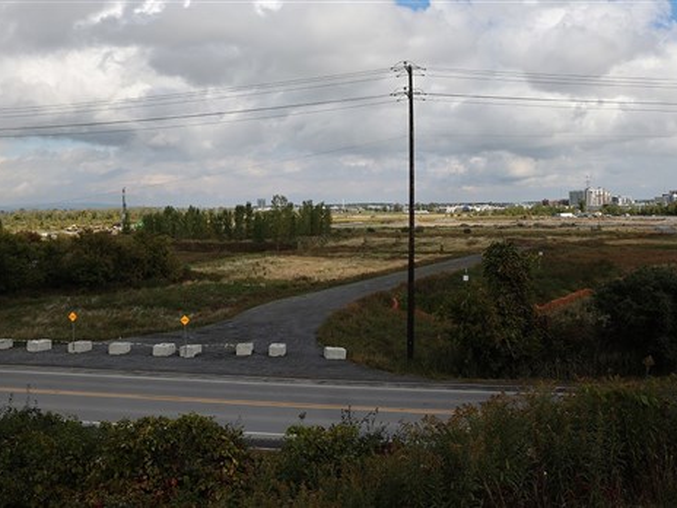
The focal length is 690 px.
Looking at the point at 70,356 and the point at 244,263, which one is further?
the point at 244,263

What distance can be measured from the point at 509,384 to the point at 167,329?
1890cm

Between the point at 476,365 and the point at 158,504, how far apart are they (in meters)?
17.4

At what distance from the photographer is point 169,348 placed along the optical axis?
27.2 m

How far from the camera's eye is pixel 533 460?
8.11 m

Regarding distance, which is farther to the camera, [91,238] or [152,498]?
[91,238]

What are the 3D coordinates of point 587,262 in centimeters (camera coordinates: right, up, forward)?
(2353, -77, 6407)

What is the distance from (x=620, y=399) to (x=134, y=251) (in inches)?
2033

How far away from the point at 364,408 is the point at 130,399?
660 cm

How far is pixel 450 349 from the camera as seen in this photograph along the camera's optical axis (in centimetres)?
2711

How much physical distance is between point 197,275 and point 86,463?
5379 cm

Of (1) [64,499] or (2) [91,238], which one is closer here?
(1) [64,499]

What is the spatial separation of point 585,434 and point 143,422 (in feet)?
20.8

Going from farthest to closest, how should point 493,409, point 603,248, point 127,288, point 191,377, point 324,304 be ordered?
1. point 603,248
2. point 127,288
3. point 324,304
4. point 191,377
5. point 493,409

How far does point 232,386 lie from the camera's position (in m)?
21.7

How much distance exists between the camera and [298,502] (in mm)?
7269

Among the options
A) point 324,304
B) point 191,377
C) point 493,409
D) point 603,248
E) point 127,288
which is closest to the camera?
point 493,409

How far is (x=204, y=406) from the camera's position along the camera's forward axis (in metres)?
18.6

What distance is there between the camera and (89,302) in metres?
47.1

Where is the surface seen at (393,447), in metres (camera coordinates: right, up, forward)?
(0.76, -2.69, 9.55)

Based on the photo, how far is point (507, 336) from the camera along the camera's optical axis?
24287 millimetres

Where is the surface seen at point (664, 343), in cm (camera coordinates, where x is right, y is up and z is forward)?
(1145, -316, 2366)

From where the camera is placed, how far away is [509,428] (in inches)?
334
